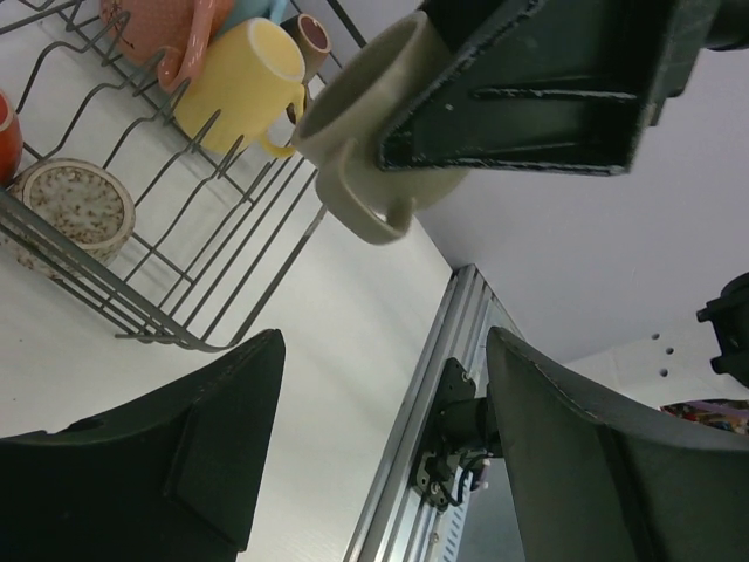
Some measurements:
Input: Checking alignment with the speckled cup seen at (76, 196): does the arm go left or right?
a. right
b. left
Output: b. left
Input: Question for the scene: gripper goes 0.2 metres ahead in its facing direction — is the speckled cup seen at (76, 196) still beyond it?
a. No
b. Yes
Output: a. No
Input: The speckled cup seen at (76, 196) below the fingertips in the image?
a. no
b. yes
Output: a. no
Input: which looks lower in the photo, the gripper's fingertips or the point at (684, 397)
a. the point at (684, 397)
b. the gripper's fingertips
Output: a. the point at (684, 397)
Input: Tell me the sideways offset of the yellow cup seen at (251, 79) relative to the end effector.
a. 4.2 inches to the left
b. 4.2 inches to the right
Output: a. 4.2 inches to the left
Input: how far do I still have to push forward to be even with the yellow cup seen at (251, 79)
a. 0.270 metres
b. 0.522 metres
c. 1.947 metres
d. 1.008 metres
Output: a. 0.270 metres
